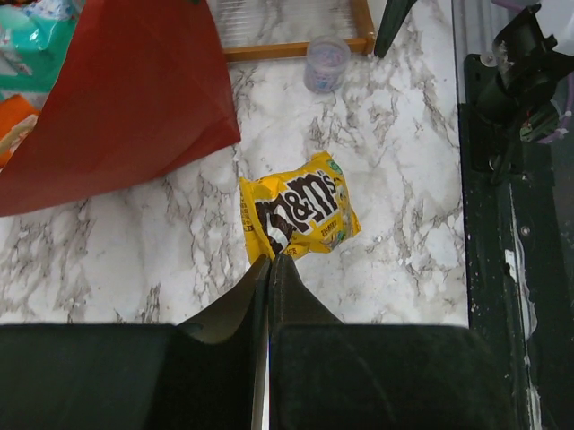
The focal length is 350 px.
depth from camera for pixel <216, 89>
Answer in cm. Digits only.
41
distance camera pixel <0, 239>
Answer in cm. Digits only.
43
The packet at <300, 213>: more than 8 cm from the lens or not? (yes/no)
Yes
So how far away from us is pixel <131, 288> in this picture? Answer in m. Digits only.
0.42
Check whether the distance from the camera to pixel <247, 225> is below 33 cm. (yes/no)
Yes
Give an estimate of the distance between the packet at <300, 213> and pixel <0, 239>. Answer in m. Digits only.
0.46
